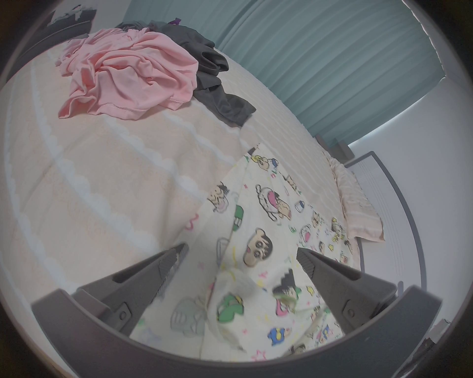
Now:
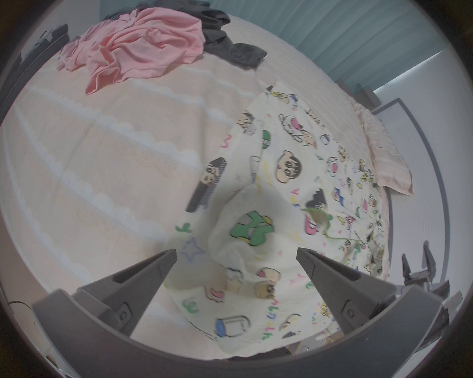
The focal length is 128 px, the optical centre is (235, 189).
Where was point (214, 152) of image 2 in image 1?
[176, 236]
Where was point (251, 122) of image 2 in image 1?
[224, 197]
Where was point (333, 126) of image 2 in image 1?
[308, 188]
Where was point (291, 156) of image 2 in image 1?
[263, 234]
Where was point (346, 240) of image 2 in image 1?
[316, 306]
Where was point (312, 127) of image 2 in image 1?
[288, 195]
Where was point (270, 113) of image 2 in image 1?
[247, 183]
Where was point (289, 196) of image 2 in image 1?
[256, 280]
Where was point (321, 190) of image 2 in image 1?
[290, 271]
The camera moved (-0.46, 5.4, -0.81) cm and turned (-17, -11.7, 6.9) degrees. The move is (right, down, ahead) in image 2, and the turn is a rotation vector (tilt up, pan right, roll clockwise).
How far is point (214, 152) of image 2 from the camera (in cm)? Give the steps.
Same point in image 1: (176, 236)
Lens distortion: too large to triangulate
Depth by eye ≈ 13.6 cm
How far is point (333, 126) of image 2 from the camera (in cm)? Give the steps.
Same point in image 1: (308, 188)
Lens distortion: too large to triangulate
Depth by eye ≈ 29.2 cm
